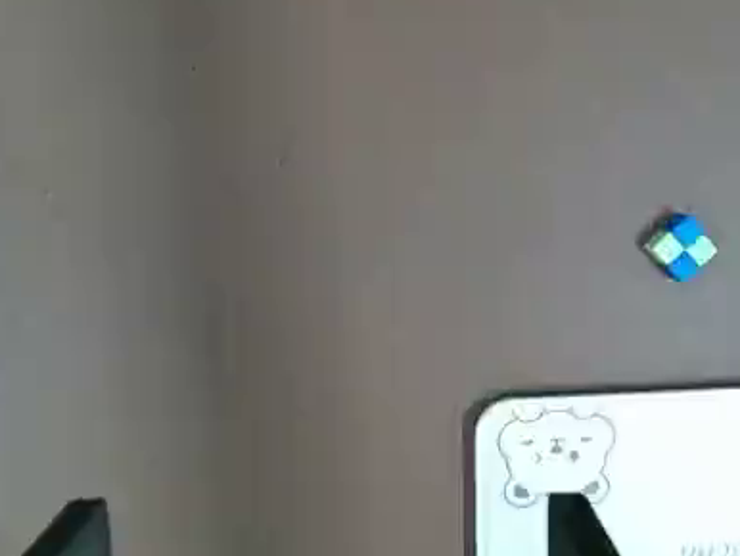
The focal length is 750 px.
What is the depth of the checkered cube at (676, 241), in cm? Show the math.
Physical size ≈ 4.9 cm
Edge pixels: (659, 224), (702, 267)
Apparent size = √((702 − 659)² + (267 − 224)²) = 61 px
Distance = focal length × physical size / apparent size = 750 × 4.9 / 61 = 60.2 cm
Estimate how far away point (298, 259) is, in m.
0.613
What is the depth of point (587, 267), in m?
0.624
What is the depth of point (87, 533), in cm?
12.8
